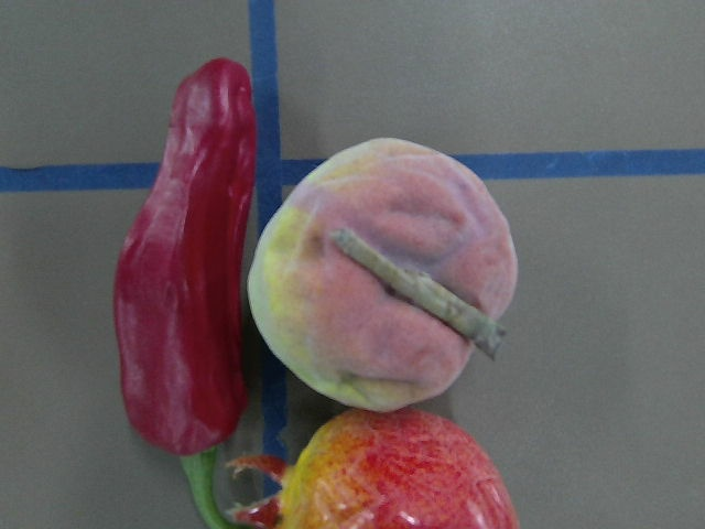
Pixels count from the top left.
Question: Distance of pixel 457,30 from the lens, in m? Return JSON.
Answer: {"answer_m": 0.195}

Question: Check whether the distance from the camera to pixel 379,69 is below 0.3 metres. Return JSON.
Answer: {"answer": true}

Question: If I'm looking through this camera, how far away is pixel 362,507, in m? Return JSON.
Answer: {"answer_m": 0.137}

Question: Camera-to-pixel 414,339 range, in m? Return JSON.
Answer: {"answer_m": 0.133}

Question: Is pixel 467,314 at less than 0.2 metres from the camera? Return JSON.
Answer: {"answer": true}

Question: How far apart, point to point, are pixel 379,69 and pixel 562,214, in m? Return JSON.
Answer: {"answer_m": 0.090}

